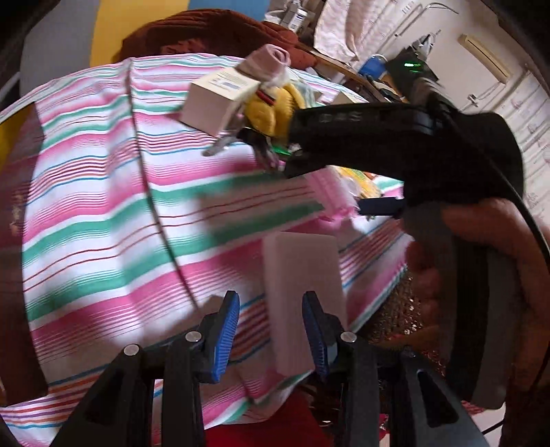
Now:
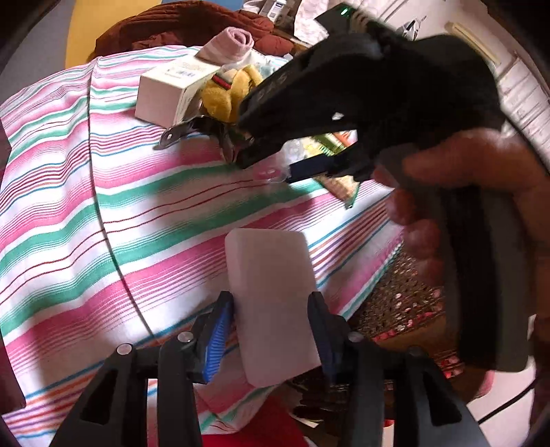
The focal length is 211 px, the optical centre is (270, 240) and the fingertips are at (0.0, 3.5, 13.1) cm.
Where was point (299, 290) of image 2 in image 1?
[327, 290]
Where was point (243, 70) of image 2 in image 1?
[284, 88]
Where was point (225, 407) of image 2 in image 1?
[260, 394]
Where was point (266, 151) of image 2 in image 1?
[313, 166]
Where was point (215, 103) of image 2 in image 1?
[259, 117]
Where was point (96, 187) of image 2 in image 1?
[148, 182]
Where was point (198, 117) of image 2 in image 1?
[244, 129]
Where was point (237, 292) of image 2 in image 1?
[271, 290]
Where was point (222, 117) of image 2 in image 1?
[265, 130]
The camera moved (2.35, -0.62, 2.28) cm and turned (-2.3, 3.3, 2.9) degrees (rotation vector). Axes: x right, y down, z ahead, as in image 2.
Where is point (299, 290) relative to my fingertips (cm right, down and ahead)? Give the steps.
Match in image 1: (327, 290)
Lens distortion: too large to triangulate
Depth ~ 14.1 cm
Right of the camera = (x - centre x) * depth / focal length = (299 - 270) * 14.1 / 211 = 1.9 cm
Down from the camera = (y - centre y) * depth / focal length = (290 - 240) * 14.1 / 211 = 3.3 cm
Offset = (right, down, depth) - fingertips = (1.9, 3.3, 14.1) - (0.0, 3.5, 13.1) = (1.9, -0.2, 1.0) cm
Is that point where the fingertips would close? maybe
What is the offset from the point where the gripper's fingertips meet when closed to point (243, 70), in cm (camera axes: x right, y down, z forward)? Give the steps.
Match in image 1: (284, 88)
Lens distortion: too large to triangulate
Depth ~ 16.2 cm
Right of the camera ~ -2.7 cm
Down from the camera ~ -17.3 cm
Offset = (right, down, depth) - fingertips = (-2.7, -17.3, 16.2) - (0.0, 3.5, 13.1) = (-2.7, -20.8, 3.1) cm
Is that point where the fingertips would close? no
